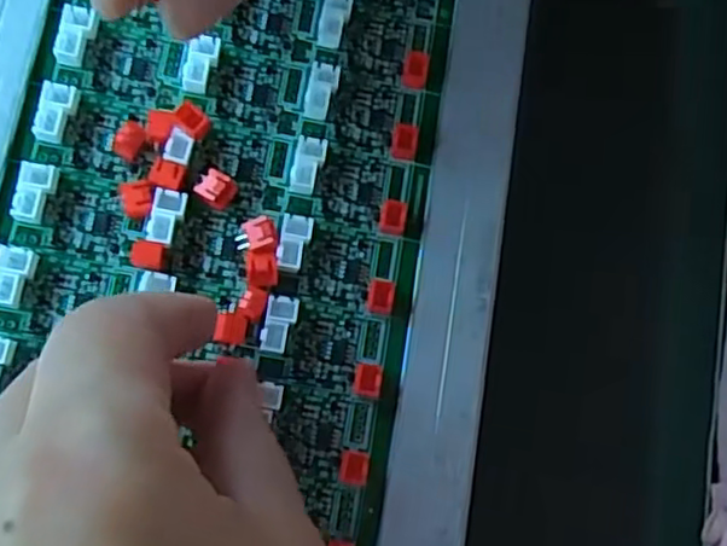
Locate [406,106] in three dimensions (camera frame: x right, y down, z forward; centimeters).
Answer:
(1.2, -4.7, 21.9)

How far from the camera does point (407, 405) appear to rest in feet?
0.67

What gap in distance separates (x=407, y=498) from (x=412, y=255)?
0.06m

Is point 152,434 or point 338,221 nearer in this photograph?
point 152,434

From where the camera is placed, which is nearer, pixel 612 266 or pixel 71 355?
pixel 71 355

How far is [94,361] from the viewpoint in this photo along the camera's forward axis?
12.3 cm

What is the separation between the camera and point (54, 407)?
118 millimetres

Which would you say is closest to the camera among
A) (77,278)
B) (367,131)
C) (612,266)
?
(77,278)

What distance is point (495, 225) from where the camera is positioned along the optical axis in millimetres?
214

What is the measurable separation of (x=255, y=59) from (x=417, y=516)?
0.13m

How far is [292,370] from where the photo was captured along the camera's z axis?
20.0cm

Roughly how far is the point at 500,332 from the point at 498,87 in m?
0.26

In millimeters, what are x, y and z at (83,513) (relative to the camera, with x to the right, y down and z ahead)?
(-38, 33, 104)

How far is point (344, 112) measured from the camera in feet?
0.71

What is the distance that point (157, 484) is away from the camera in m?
0.11

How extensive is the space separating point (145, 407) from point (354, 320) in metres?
0.09

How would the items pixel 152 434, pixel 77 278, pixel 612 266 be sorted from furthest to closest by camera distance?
pixel 612 266 > pixel 77 278 > pixel 152 434

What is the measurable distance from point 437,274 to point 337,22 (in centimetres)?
7.7

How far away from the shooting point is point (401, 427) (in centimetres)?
20.2

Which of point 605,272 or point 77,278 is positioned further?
point 605,272

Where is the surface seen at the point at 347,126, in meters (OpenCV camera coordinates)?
(-0.005, -0.041, 0.216)

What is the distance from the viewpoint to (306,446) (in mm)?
197

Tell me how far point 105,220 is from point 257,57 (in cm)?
6.2
